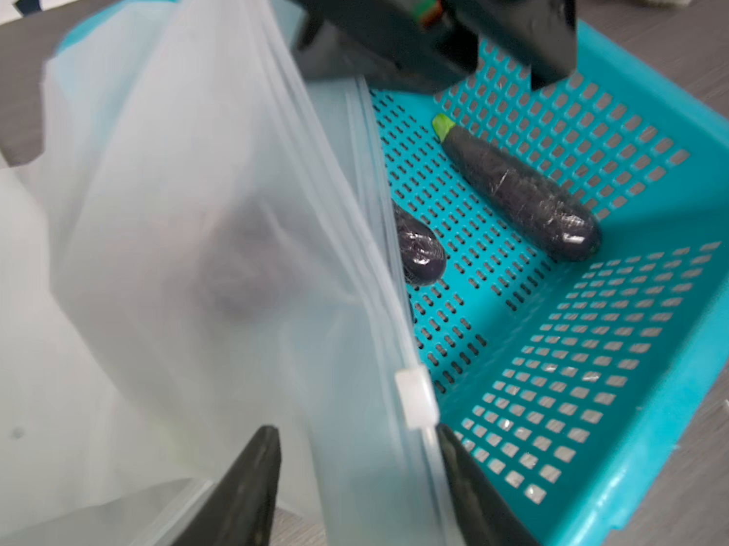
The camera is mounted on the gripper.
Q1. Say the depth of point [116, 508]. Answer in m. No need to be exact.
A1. Maybe 0.20 metres.

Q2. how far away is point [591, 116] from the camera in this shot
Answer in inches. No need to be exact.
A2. Somewhere near 9 inches.

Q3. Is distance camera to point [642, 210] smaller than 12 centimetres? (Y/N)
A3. N.

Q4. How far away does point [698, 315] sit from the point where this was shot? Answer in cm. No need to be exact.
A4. I'd estimate 16 centimetres.

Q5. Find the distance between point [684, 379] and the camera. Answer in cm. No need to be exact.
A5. About 14 centimetres.

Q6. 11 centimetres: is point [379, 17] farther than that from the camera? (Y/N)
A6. N.

